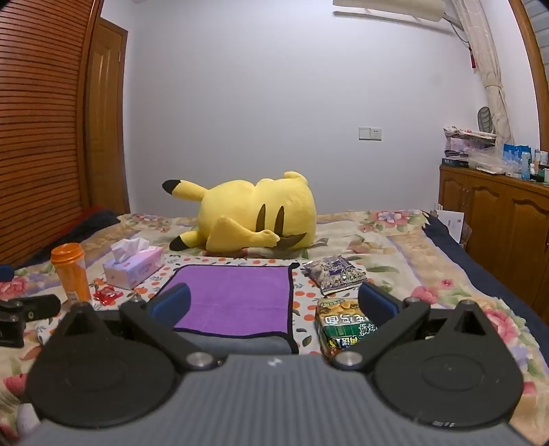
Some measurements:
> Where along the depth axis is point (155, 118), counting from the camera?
That's 178.5 cm.
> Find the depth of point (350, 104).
Approximately 162.2 cm.
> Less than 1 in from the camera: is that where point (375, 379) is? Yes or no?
No
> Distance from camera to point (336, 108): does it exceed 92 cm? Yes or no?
Yes
